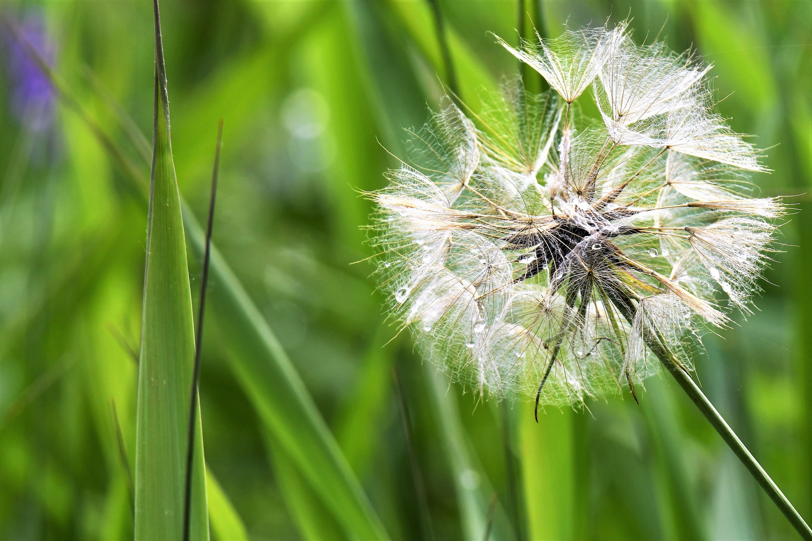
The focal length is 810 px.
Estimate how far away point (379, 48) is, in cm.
24.5
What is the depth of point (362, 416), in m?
0.246
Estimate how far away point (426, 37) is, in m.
0.226
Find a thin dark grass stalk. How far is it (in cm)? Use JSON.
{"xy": [123, 455], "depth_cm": 16.7}
